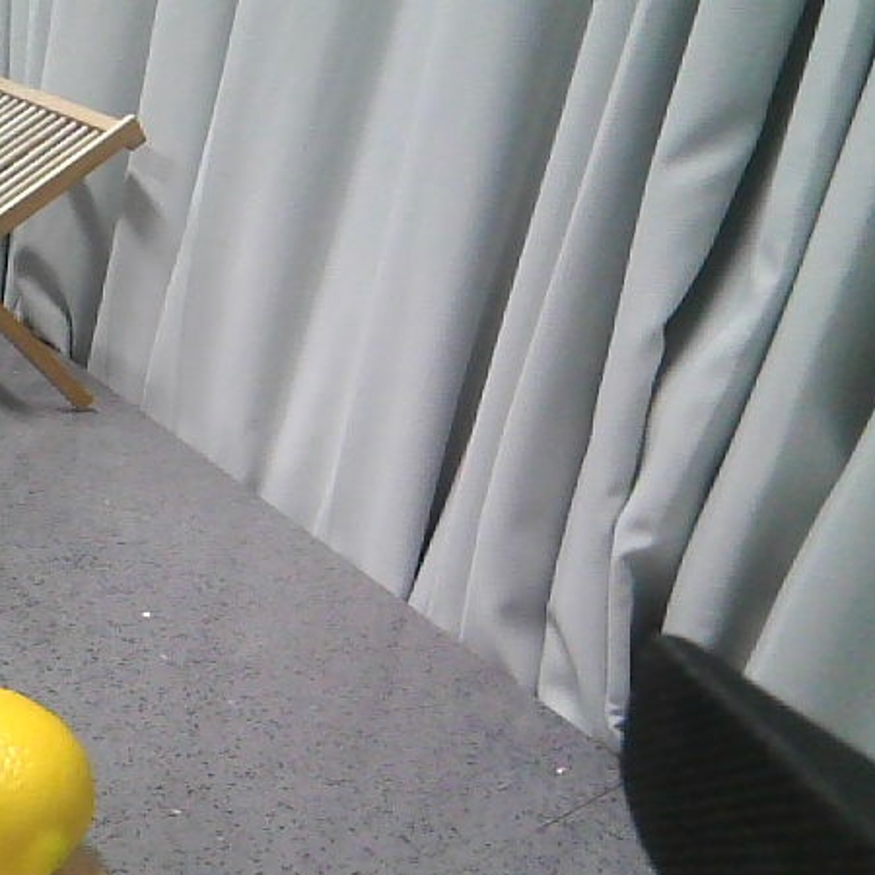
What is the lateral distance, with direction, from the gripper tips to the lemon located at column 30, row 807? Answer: 99mm to the left
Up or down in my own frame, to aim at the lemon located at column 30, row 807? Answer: down
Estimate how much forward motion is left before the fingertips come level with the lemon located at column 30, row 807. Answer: ~174mm
